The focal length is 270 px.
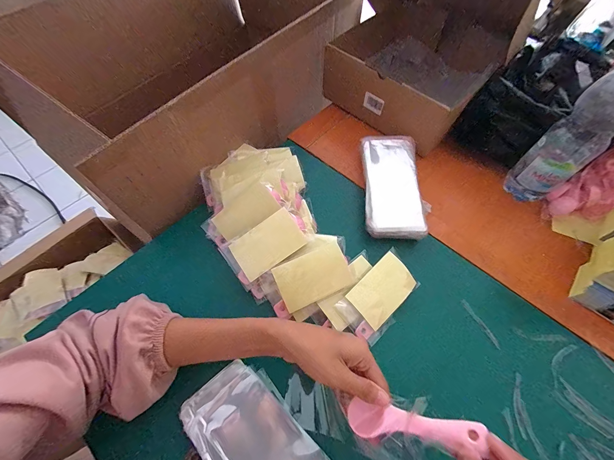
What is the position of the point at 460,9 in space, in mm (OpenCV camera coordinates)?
(299, -430, 523)

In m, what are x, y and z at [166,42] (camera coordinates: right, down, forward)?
(-0.346, -0.463, 0.661)

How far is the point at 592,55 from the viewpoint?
47.5 centimetres

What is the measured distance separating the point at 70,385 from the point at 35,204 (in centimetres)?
160.2

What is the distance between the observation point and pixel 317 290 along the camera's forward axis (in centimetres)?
34.5

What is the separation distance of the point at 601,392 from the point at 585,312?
0.319 ft

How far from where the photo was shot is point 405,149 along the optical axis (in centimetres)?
44.7

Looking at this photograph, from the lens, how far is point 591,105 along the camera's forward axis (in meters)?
0.318

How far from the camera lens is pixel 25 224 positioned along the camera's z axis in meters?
1.255

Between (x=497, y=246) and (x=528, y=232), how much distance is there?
6.1 cm

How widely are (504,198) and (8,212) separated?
1903mm

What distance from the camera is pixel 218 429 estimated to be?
284 millimetres

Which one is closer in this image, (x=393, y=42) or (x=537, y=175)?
(x=537, y=175)

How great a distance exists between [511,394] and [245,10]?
92.8cm

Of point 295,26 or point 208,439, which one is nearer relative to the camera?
point 208,439

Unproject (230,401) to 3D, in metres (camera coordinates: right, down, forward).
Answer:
(-0.084, 0.190, 0.296)

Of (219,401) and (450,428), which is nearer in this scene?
(450,428)

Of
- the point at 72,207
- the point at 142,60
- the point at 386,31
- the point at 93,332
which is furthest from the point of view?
the point at 72,207

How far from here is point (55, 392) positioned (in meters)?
0.216

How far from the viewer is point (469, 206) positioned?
0.453m

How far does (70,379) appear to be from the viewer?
0.230 meters

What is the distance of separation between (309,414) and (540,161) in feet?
1.520

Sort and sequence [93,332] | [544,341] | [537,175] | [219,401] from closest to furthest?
[93,332], [219,401], [544,341], [537,175]
